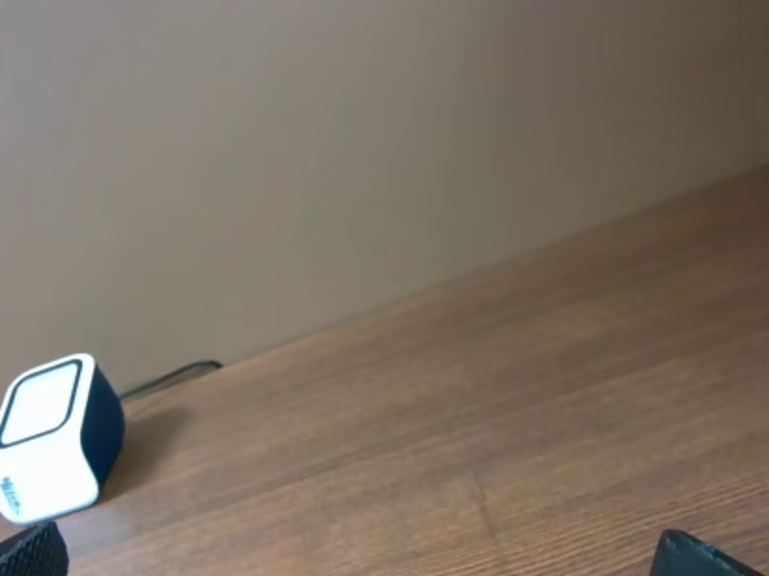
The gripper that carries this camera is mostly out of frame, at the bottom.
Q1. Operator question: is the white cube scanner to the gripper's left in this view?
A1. Yes.

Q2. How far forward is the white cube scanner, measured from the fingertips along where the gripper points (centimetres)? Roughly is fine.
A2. Approx. 31 centimeters.

